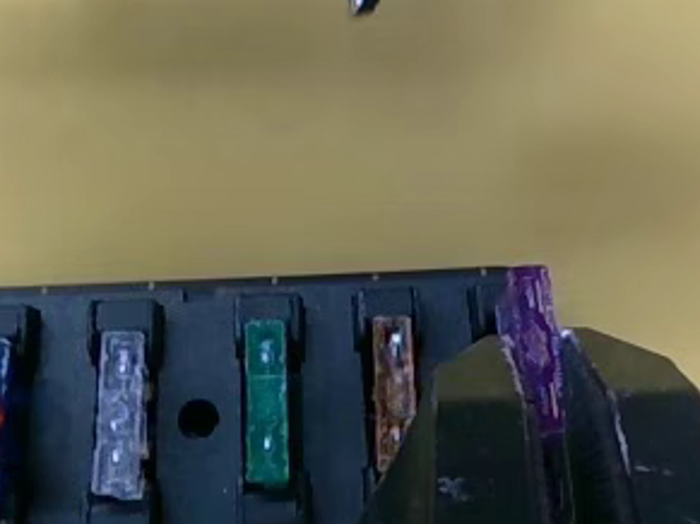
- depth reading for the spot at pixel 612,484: 7.0 cm.
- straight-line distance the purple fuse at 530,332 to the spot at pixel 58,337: 6.2 cm.
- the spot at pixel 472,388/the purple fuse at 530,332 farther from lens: The purple fuse at 530,332.
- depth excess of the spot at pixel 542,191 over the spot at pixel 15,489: 4.5 cm.
